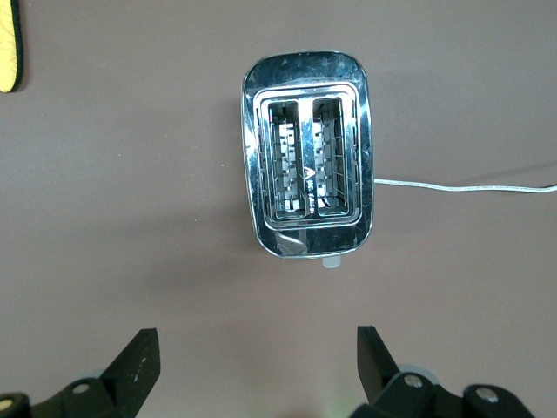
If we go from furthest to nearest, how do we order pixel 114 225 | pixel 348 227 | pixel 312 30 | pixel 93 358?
1. pixel 93 358
2. pixel 114 225
3. pixel 312 30
4. pixel 348 227

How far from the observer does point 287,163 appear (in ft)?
1.59

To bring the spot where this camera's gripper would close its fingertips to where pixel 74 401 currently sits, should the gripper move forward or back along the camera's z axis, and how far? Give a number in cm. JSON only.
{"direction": "back", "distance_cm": 6.6}

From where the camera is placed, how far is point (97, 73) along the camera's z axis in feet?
1.85

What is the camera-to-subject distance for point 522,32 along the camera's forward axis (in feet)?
1.76

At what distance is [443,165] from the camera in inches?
22.70

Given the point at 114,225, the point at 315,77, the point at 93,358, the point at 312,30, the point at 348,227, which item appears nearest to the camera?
the point at 315,77

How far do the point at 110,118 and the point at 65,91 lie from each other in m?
0.09

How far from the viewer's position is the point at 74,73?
56.5 cm

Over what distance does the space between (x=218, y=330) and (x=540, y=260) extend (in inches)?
23.68

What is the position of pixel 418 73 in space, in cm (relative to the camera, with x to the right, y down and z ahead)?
(22.7, -22.5, 55.1)

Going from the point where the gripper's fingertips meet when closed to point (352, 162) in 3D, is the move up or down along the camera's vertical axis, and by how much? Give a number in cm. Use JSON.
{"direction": "up", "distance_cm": 11.7}

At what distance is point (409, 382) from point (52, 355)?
30.23 inches

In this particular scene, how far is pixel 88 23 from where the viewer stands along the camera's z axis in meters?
0.55

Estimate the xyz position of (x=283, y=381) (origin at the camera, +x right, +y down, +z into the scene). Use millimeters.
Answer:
(5, 335, 655)

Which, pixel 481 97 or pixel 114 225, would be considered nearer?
pixel 481 97

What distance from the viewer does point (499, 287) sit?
2.006 feet

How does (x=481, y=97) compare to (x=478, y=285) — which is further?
(x=478, y=285)

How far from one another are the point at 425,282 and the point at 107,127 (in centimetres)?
62.8

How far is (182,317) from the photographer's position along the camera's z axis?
2.083 ft

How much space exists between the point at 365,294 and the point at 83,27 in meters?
0.67

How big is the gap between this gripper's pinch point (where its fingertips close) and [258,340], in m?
0.51

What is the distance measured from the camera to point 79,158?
588 mm

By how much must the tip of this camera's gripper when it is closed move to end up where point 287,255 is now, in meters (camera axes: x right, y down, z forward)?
(0.019, -0.003, 0.260)

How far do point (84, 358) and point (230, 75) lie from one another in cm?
60.1

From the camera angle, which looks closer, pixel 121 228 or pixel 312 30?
pixel 312 30

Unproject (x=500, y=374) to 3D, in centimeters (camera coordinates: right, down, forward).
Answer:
(42.3, 31.4, 64.1)
